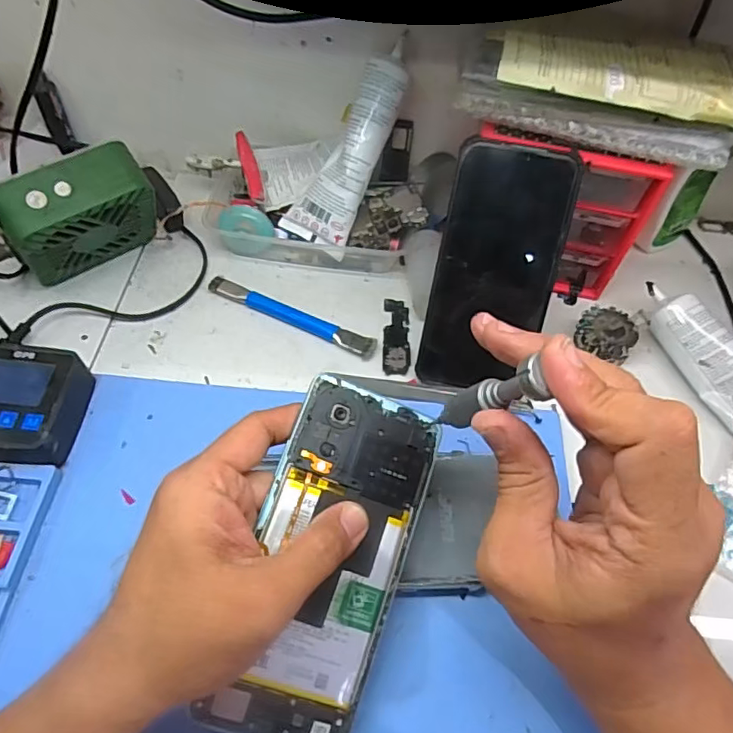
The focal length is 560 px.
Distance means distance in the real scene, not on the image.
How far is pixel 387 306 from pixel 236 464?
218mm

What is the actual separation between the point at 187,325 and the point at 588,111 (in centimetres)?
30.9

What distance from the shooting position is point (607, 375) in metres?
0.204

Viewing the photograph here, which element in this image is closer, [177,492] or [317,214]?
[177,492]

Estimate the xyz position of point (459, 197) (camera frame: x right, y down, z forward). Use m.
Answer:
(0.061, -0.110, 0.364)

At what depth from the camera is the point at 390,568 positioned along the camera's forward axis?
27.7 centimetres

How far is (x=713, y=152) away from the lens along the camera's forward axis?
1.118ft

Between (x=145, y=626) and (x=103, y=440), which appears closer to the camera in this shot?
(x=145, y=626)

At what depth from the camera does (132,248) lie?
453 mm

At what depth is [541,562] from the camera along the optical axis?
0.207 metres

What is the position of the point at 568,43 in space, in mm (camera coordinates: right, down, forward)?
(125, -200, 347)

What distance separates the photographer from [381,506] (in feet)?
0.921

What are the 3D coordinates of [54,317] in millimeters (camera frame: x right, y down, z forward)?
(-226, -35, 405)

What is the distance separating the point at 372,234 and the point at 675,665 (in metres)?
0.337

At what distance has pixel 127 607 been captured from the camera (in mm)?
223

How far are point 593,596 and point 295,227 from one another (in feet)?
1.128

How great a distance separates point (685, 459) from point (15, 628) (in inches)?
12.89

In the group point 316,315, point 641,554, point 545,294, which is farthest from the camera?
point 316,315

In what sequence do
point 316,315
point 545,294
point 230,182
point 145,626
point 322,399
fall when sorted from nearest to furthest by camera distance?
point 145,626 → point 322,399 → point 545,294 → point 316,315 → point 230,182

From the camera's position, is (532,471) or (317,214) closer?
(532,471)

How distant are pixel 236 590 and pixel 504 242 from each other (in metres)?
0.265

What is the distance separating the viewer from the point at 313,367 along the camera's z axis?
0.401 metres

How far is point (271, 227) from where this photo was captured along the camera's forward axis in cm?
44.7
